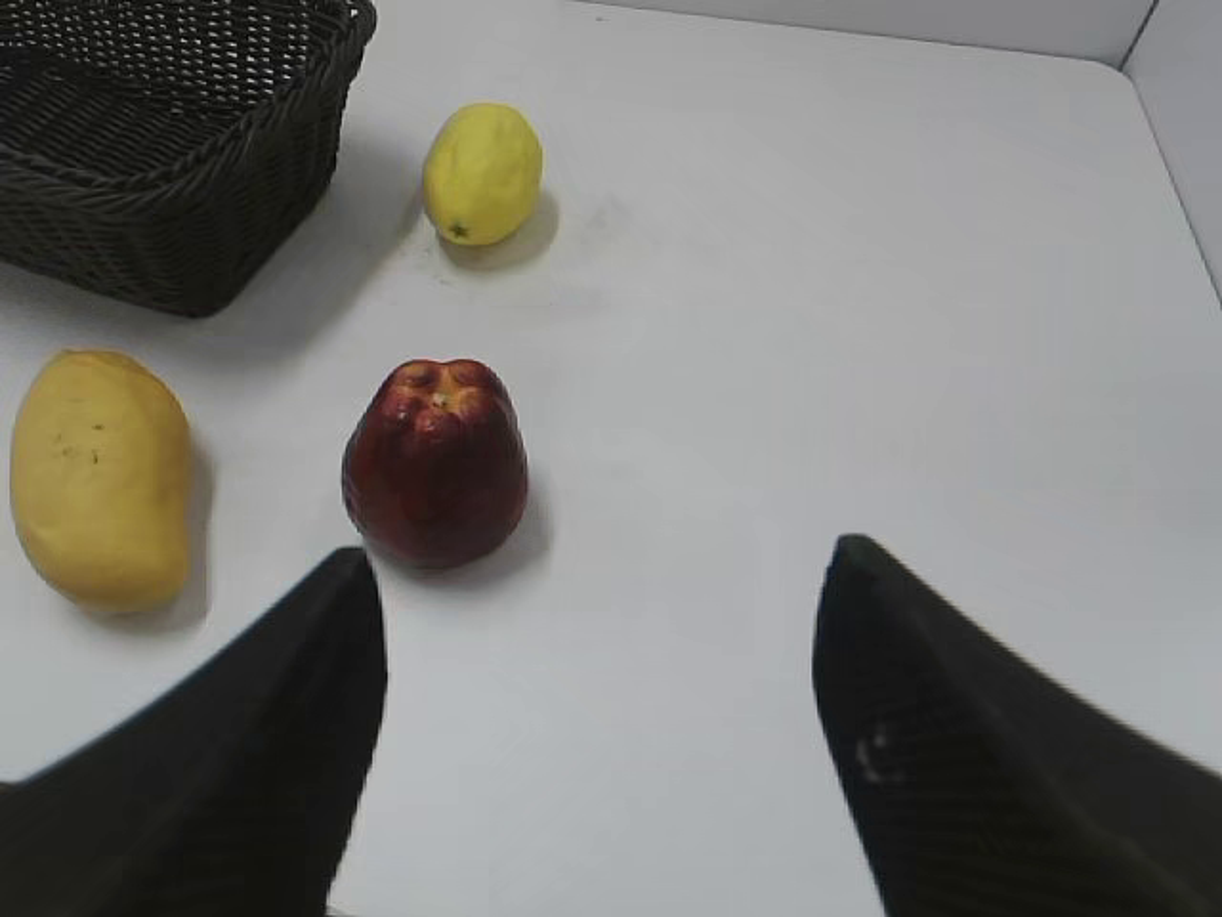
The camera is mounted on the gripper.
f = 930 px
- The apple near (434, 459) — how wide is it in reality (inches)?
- It's about 2.6 inches across.
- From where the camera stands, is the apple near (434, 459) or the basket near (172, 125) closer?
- the apple
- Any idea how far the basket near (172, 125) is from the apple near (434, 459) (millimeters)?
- Just about 322 millimeters.
